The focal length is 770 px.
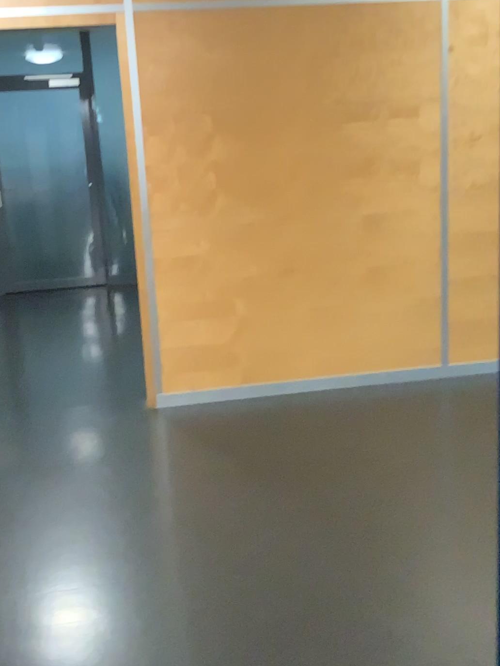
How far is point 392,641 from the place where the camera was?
2263 mm

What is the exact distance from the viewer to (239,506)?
3.09m

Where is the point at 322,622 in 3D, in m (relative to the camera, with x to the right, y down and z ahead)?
(0.22, 0.86, 2.36)

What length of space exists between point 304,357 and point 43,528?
184 cm

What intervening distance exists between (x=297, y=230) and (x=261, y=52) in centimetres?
94

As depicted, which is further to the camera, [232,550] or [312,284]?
[312,284]

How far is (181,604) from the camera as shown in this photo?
247cm

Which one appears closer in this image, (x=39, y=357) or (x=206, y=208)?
(x=206, y=208)

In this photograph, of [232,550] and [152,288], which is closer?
[232,550]

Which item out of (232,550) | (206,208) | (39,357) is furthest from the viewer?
(39,357)

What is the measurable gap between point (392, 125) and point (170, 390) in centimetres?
187

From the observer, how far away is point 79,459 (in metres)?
3.55

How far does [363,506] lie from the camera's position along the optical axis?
305 centimetres

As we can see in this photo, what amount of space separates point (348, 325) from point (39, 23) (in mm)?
2244

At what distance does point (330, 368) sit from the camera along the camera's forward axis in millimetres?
4355

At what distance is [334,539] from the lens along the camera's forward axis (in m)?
2.82

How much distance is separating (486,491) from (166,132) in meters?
2.26

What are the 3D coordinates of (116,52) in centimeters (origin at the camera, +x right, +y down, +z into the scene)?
(-67, -140, 374)

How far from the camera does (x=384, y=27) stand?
3946mm

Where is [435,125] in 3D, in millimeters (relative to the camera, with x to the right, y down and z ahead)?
(1000, -1118, 4105)

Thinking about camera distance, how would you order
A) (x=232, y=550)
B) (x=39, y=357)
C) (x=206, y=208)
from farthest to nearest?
(x=39, y=357), (x=206, y=208), (x=232, y=550)

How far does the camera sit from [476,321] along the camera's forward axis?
14.5ft

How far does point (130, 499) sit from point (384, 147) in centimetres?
226
